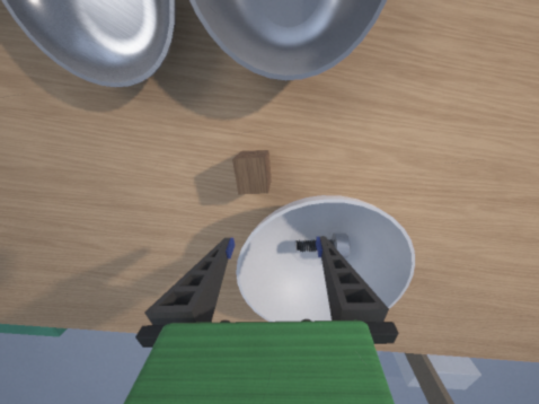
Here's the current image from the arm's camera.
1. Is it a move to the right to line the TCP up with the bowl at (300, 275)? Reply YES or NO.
YES
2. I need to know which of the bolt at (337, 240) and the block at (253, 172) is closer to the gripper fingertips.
the block
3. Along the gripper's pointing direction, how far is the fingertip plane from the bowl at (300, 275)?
~7.5 cm
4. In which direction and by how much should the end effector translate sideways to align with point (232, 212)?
left by 5.7 cm
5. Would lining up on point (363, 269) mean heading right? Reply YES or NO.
YES
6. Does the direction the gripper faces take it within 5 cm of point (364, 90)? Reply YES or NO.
NO
